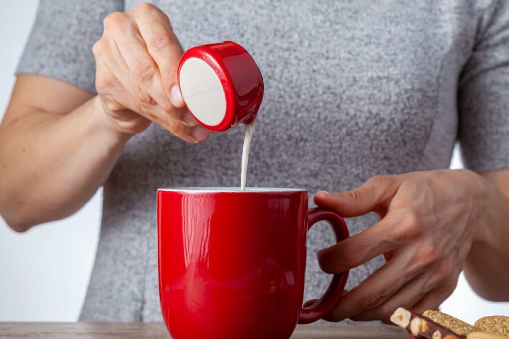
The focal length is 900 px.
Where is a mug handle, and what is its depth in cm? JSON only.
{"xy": [336, 279], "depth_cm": 56.7}
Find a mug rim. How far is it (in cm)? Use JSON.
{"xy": [230, 190], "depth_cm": 52.1}
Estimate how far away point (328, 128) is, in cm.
72.8
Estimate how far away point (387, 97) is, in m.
0.733
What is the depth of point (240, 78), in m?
0.501
